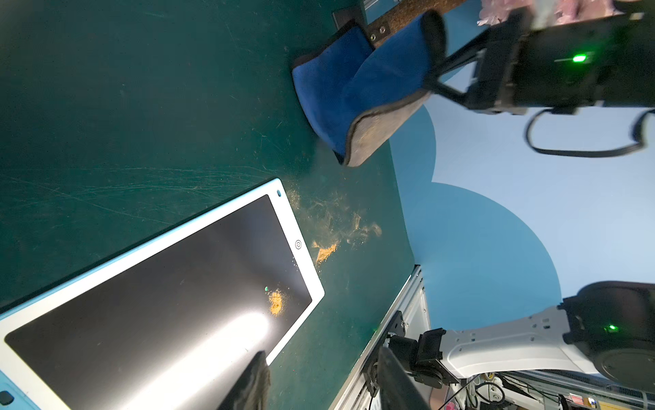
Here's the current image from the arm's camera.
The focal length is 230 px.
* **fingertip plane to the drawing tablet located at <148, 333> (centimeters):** 7
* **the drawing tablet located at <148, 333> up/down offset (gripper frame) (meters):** 0.08 down
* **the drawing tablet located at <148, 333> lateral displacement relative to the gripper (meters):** 0.15 left
